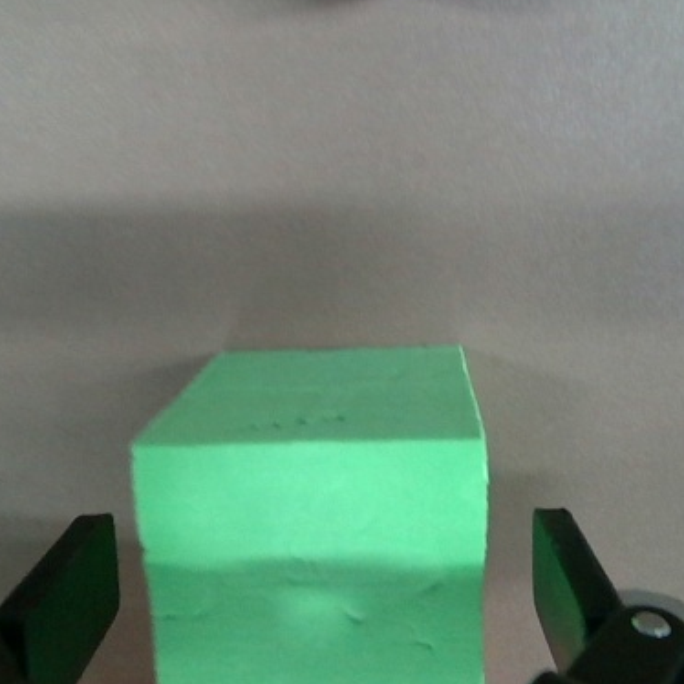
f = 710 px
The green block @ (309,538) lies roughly 1.8 inches from the fingertips.
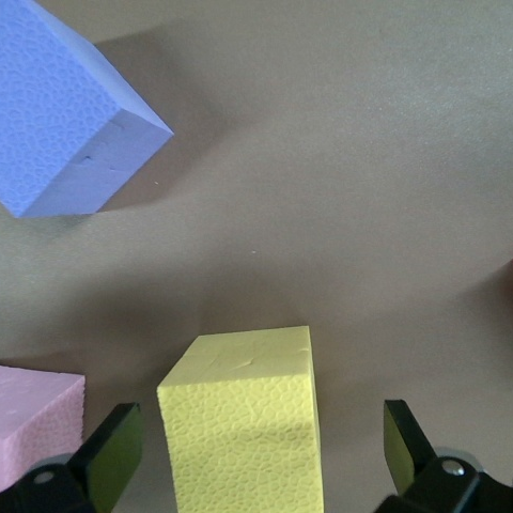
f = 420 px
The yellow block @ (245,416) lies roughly 0.3 inches from the fingertips.
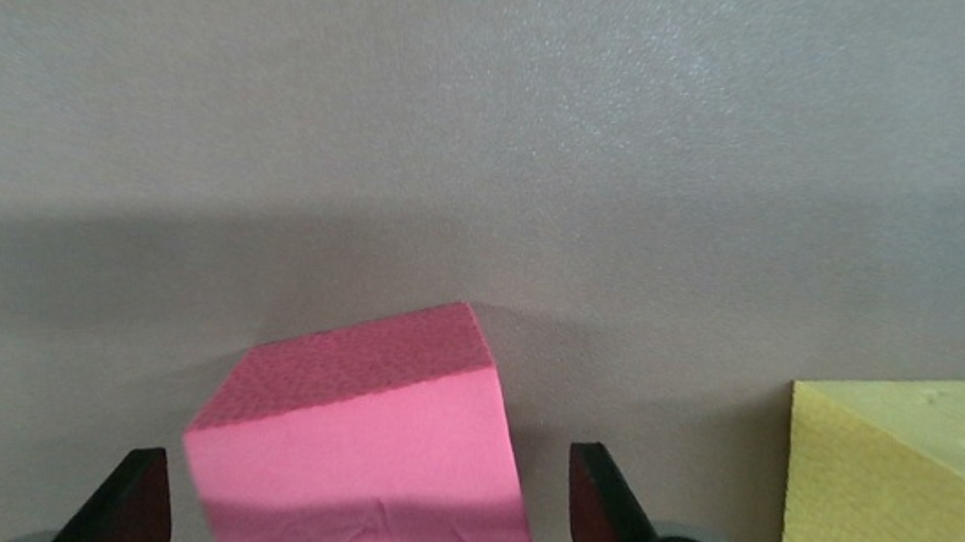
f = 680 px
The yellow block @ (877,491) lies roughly 4.6 inches from the fingertips.
